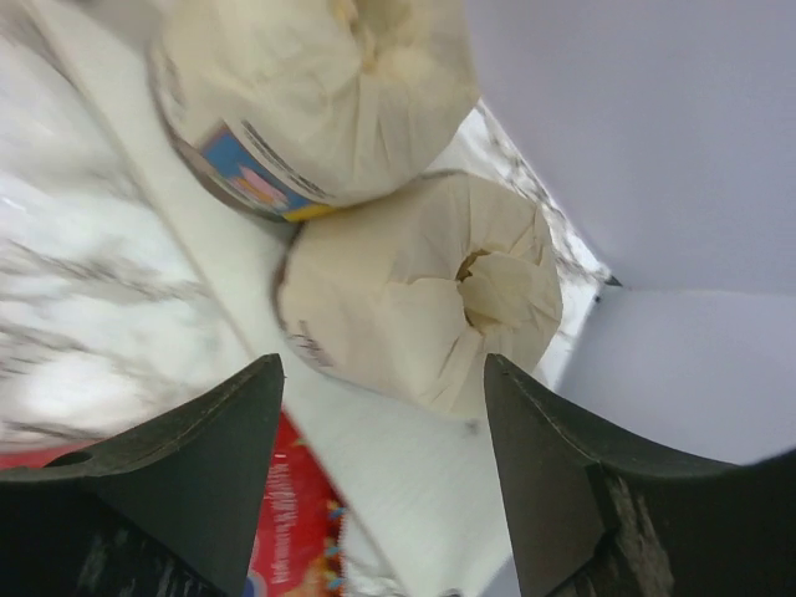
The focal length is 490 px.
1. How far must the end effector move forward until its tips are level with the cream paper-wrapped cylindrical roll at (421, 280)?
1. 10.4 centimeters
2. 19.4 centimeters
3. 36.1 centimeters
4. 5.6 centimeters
4.
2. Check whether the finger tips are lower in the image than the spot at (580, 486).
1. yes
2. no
2.
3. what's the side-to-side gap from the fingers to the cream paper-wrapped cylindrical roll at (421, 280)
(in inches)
0.6 inches right
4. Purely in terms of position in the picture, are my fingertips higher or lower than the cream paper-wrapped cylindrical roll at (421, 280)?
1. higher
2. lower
2.
